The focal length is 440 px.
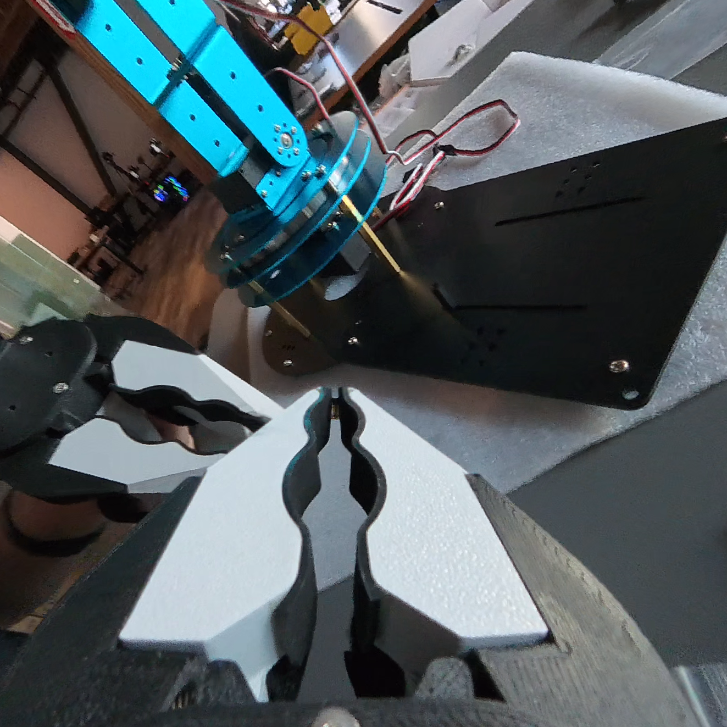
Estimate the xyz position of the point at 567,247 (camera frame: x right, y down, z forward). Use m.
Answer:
(0.085, -0.045, 0.202)

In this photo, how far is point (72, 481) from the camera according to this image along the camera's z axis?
0.169m

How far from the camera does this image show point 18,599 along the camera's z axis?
0.923 feet

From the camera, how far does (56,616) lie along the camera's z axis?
0.060m

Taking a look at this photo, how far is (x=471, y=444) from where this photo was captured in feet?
0.577

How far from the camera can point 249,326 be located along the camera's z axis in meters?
0.383

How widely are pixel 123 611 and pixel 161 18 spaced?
0.784ft

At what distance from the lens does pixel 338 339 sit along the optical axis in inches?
10.68

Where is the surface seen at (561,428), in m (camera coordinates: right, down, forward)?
(0.068, 0.025, 0.157)

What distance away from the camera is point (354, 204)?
256mm

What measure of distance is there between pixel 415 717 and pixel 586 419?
130 millimetres

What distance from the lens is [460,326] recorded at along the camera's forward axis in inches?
8.36
